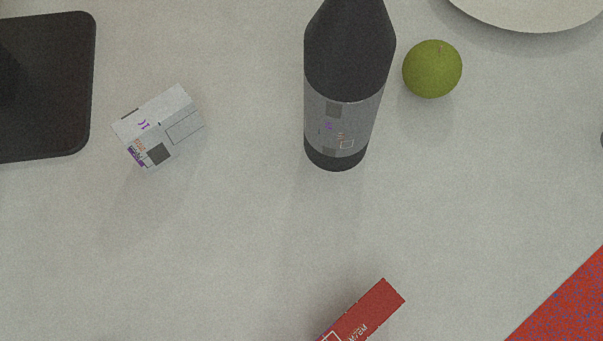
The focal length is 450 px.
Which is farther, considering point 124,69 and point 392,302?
point 124,69

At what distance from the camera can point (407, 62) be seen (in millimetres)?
526

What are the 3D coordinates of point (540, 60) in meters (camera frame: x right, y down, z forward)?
(0.313, -0.144, 0.583)

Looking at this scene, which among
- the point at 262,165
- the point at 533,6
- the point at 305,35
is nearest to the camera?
the point at 305,35

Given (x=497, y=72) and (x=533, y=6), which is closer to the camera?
(x=497, y=72)

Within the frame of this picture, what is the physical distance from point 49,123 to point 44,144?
2.8cm

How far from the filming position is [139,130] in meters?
0.452

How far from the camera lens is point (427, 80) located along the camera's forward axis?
1.683 ft

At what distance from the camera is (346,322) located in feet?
1.241

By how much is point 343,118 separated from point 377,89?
0.140ft

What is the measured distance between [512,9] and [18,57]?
66.1 centimetres

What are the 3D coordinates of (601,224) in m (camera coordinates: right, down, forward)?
(0.332, 0.060, 0.493)

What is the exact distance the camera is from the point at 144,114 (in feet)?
1.507

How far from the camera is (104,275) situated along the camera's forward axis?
0.473 m

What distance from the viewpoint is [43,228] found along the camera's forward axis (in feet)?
1.623

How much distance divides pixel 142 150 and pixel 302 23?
284 millimetres

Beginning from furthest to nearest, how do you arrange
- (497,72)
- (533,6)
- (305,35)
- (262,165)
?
(533,6)
(497,72)
(262,165)
(305,35)

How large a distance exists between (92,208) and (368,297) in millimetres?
324

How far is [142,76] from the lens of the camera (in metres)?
0.576

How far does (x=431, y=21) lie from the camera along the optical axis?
2.002ft

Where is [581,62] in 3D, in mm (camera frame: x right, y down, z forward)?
(365, -142, 582)

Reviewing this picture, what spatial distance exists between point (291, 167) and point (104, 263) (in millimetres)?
230
